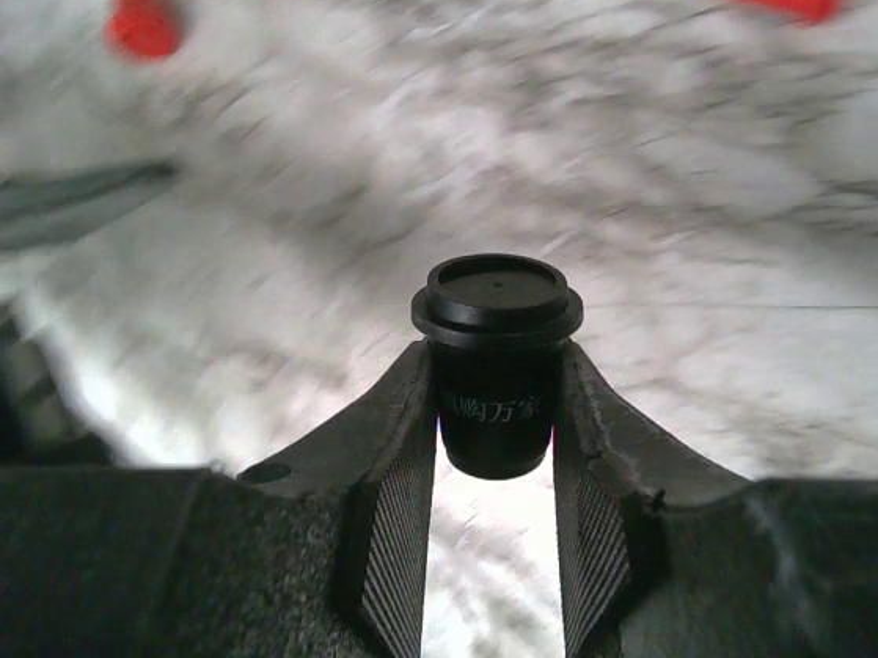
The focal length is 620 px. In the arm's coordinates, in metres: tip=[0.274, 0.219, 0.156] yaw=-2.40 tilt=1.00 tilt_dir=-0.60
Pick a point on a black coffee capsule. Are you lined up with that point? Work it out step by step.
Black coffee capsule: at (497, 316)
Where the gripper would land if lowered vertically: (601, 347)
Offset right in the picture ≈ 0.015 m, after correcting for the viewing angle (in raw pixels, the point is left of the landing spot)
Offset up in the picture ≈ 0.009 m
Picture right, in the arm's axes = (cos(yaw), sin(yaw)) = (cos(-2.40), sin(-2.40)) = (-0.737, -0.675)
Picture up, in the arm's axes = (-sin(yaw), cos(yaw)) = (0.675, -0.737)
Move = offset right × picture right + offset up × picture up = 0.015 × (-0.737, -0.675) + 0.009 × (0.675, -0.737) = (-0.005, -0.017) m
Target = tip + move = (0.274, 0.219) + (-0.005, -0.017) = (0.269, 0.202) m
Distance to move = √((-0.005)² + (-0.017)²) = 0.018 m
Lined up (within 0.02 m)? 0.018 < 0.02, so yes
